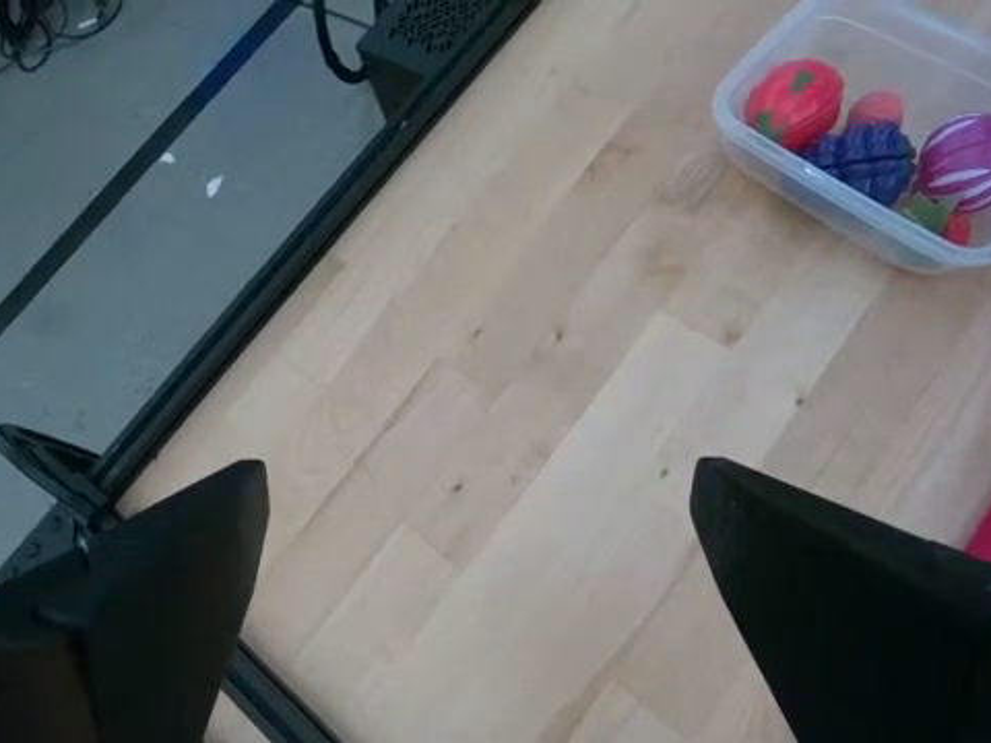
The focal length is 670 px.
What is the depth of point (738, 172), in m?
0.42
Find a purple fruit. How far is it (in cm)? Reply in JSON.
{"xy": [977, 147], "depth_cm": 34.8}
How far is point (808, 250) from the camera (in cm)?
39.7
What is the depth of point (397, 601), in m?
0.38
